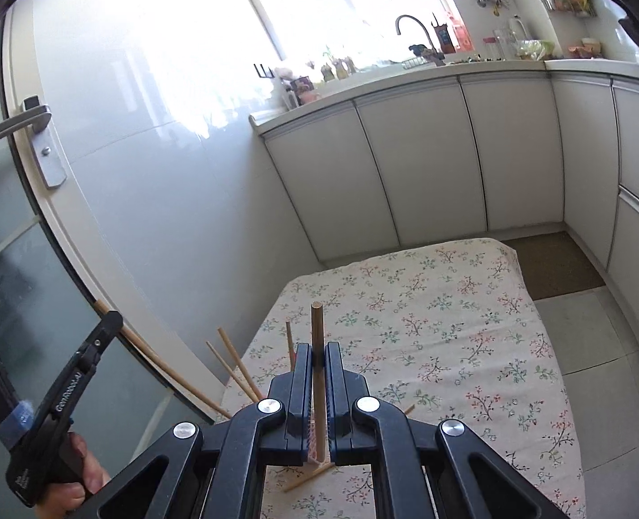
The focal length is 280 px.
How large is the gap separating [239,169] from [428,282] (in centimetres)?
71.7

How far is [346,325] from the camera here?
573 millimetres

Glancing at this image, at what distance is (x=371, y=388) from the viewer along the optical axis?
0.417 metres

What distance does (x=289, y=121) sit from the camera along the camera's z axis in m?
0.992

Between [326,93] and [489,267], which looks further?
[326,93]

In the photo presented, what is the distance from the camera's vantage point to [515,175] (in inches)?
33.60

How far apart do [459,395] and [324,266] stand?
1.060 metres

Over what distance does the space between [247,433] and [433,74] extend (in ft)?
3.500

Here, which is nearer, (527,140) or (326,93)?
(527,140)

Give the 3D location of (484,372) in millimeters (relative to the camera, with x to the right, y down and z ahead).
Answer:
(262, 172, 348)

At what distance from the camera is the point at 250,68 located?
3.466ft

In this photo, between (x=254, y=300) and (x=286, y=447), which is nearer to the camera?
(x=286, y=447)

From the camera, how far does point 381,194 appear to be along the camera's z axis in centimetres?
107.6

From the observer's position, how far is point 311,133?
39.58 inches

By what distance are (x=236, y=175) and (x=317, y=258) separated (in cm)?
60.6

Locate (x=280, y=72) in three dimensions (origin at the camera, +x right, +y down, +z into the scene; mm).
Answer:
(-220, -1076, 1296)

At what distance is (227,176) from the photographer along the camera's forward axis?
2.752ft

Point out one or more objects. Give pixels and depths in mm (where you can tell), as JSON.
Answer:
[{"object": "brown floor mat", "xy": [551, 261], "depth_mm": 828}, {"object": "floral table", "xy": [452, 337], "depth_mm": 437}, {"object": "glass door", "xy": [23, 230]}]
